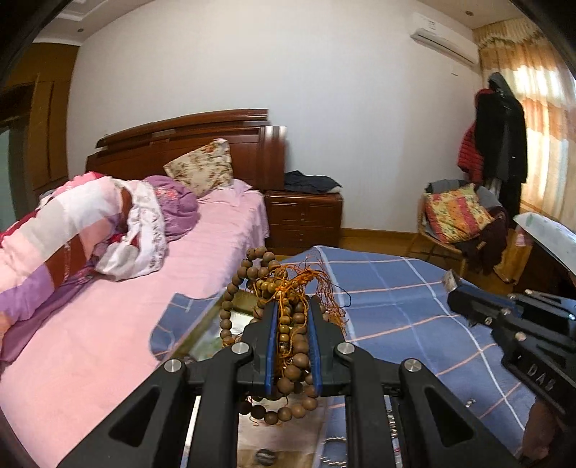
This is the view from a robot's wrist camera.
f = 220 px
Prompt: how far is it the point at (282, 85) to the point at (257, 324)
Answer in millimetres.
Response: Roughly 1877 millimetres

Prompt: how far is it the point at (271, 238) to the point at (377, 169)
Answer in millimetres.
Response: Roughly 1089 millimetres

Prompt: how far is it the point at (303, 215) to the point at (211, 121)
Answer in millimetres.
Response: Roughly 1008 millimetres

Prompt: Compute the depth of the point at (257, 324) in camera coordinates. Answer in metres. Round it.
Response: Roughly 0.10 metres

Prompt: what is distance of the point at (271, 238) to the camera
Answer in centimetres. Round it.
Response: Roughly 157 centimetres

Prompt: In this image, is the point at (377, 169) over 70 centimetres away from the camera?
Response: Yes

